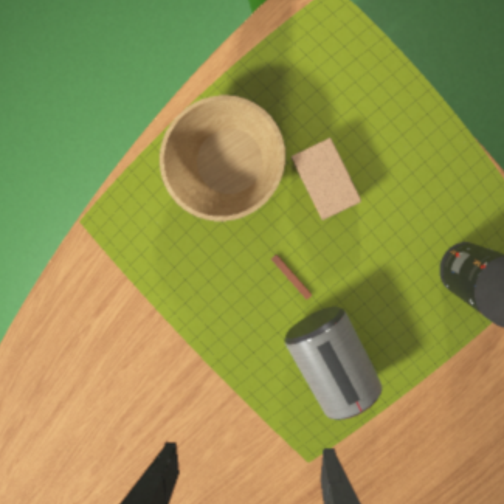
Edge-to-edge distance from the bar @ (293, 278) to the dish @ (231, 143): 69 mm
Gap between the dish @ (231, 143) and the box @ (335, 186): 13 mm
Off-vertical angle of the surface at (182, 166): 25°
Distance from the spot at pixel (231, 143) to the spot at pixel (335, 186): 128 mm
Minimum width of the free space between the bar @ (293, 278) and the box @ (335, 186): 65 mm
